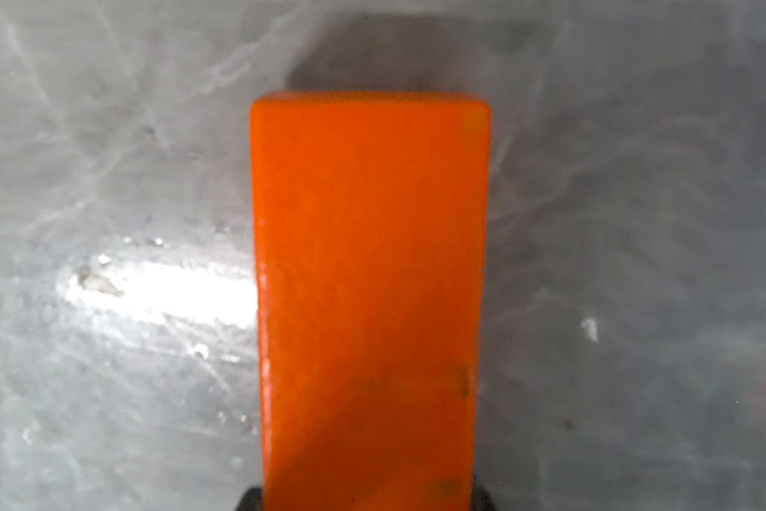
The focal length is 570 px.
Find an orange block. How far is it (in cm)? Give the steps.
Position in the image: (332, 236)
Endpoints: (262, 405), (474, 405)
Size in pixels = 474 - 262 = 212 px
Actual size ≈ 2.7 cm
Distance from the camera = focal length · actual size / size in pixels = 570 · 2.7 / 212 = 7.3 cm
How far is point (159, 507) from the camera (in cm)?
10.8
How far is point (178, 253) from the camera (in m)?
0.093
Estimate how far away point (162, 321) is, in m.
0.097
